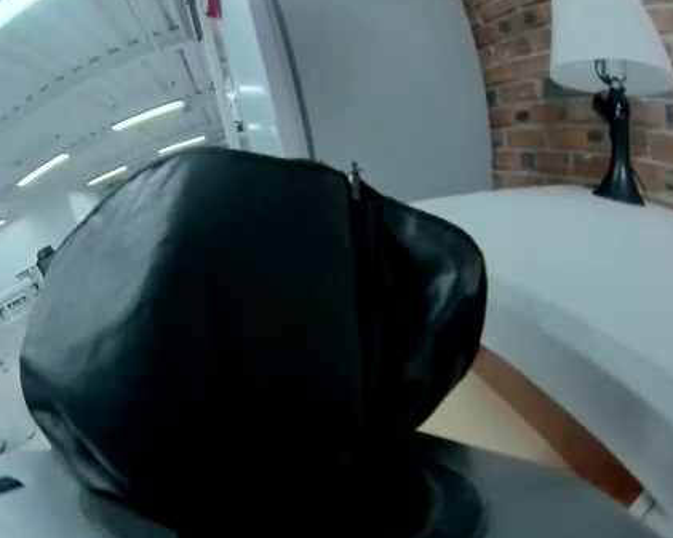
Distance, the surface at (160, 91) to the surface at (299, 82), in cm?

440.9 centimetres

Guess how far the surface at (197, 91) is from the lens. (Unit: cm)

340.6 centimetres

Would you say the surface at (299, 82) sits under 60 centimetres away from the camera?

Yep

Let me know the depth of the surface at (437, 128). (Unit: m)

0.490 metres

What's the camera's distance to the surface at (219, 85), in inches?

28.3 inches

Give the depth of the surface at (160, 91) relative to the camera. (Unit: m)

2.807 metres

